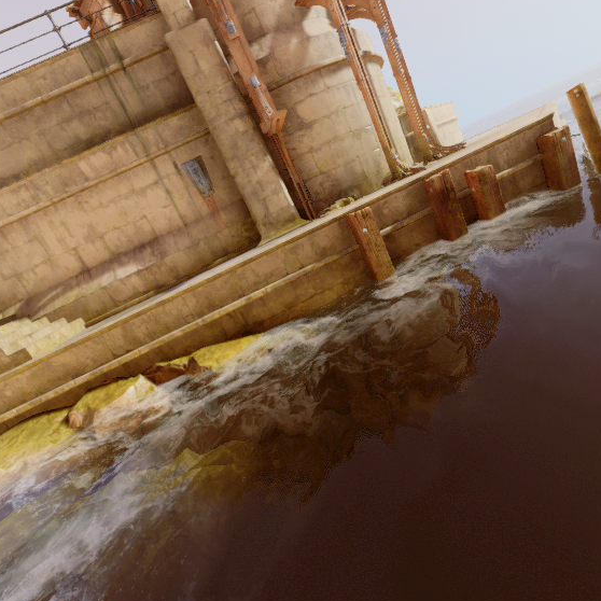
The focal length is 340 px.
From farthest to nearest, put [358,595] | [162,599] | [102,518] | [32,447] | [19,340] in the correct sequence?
[19,340], [32,447], [102,518], [162,599], [358,595]

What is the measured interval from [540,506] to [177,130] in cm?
979

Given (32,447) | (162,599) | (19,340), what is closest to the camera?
(162,599)

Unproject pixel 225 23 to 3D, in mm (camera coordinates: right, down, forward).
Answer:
(-1635, -6108, 7596)

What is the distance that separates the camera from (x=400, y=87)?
9.27 meters

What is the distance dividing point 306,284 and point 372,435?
11.4 ft

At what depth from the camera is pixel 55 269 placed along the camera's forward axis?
906 cm

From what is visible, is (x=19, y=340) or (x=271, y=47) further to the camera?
(x=271, y=47)

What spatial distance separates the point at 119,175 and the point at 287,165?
4.20 metres

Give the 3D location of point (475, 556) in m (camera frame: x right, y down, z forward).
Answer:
(1.37, 2.00, 2.66)

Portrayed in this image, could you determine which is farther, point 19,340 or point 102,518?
point 19,340

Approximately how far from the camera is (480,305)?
20.1ft

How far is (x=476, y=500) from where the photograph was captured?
3.05 metres

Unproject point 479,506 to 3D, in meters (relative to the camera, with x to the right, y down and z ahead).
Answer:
(1.58, 1.81, 2.98)

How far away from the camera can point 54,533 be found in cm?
434

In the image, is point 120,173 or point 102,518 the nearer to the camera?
point 102,518

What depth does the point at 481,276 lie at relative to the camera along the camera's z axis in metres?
7.04

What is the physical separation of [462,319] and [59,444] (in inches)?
297

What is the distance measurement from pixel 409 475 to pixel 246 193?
7243 mm

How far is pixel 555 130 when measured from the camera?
21.9 ft

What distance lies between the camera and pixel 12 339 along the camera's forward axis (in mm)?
7582

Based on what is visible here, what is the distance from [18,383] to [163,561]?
5391mm

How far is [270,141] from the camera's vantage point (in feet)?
29.1
